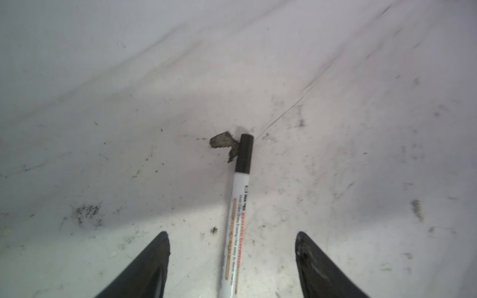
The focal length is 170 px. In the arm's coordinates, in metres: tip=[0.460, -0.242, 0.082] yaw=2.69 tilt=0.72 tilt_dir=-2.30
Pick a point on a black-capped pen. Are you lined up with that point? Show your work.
Black-capped pen: at (236, 219)
Going straight down, the gripper lands at: (217, 222)
Gap right in the picture ≈ 0.018 m
Gap up in the picture ≈ 0.002 m
Picture right, in the arm's axes = (cos(yaw), sin(yaw)) = (cos(2.69), sin(2.69)) = (-0.900, 0.436)
Picture up, in the arm's axes = (-sin(yaw), cos(yaw)) = (-0.436, -0.900)
Move = gap right × picture right + gap up × picture up = 0.018 × (-0.900, 0.436) + 0.002 × (-0.436, -0.900) = (-0.017, 0.006) m
Target = tip + move = (0.460, -0.242) + (-0.017, 0.006) = (0.443, -0.236) m
Length of the move = √((-0.017)² + 0.006²) = 0.018 m
Lined up (within 0.02 m)? 0.018 < 0.02, so yes
